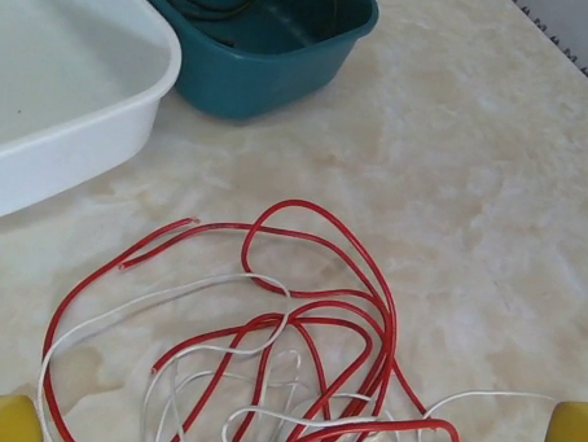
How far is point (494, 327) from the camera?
12.70 inches

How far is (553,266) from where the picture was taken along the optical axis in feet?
1.23

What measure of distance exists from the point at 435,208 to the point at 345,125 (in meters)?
0.09

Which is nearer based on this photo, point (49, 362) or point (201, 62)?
point (49, 362)

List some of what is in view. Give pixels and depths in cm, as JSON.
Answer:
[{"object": "counter", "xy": [505, 184], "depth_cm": 41.1}]

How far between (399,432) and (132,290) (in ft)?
0.51

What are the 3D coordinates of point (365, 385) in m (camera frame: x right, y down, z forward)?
(0.038, 0.088, 0.269)

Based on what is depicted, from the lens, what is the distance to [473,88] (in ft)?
1.56

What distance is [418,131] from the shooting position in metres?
0.41

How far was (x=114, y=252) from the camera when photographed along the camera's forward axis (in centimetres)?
26.8

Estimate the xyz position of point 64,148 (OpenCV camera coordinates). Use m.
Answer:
(-0.105, -0.033, 0.232)

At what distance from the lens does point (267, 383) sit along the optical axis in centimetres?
25.4

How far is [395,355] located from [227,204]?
0.436 ft

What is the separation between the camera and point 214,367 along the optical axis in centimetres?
25.0

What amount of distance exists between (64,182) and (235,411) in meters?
0.14

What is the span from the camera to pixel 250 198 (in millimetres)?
318

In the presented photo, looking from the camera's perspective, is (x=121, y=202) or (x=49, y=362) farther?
(x=121, y=202)

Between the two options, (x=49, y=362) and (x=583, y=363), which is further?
(x=583, y=363)
